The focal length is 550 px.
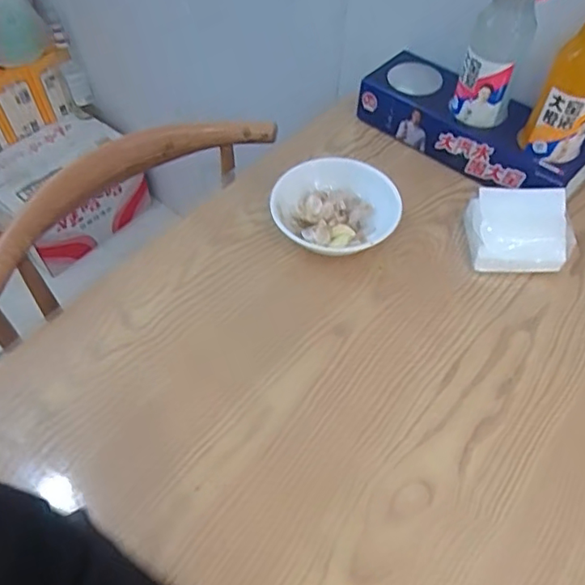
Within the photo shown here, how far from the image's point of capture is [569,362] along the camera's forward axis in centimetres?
56.7

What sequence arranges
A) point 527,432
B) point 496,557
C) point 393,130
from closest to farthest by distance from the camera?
point 496,557 < point 527,432 < point 393,130

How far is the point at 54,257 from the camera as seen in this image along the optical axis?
4.803 ft

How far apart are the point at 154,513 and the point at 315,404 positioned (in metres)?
0.179

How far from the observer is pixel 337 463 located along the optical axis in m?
0.506

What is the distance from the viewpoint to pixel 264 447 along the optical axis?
51.5cm

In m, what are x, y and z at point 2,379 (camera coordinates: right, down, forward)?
(-0.298, 0.090, 0.557)

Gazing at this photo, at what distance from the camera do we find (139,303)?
607 mm

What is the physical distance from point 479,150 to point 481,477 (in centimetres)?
39.7

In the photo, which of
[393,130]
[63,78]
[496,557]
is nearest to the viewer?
[496,557]

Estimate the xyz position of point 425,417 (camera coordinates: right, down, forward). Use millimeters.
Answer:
(129, 122, 533)

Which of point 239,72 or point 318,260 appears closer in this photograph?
point 318,260

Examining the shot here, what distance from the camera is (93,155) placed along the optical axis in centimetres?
76.0

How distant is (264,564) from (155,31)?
1.423m

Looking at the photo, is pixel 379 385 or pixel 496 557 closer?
pixel 496 557

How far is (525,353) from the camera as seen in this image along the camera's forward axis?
575 mm

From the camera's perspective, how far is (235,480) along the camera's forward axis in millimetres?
498

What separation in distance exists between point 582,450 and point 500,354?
116 mm

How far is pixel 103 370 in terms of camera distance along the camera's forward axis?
0.562 metres

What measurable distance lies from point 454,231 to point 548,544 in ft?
1.171

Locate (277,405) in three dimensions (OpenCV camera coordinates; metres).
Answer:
(-0.015, 0.112, 0.541)

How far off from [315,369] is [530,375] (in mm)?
218

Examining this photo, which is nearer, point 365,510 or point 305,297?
point 365,510
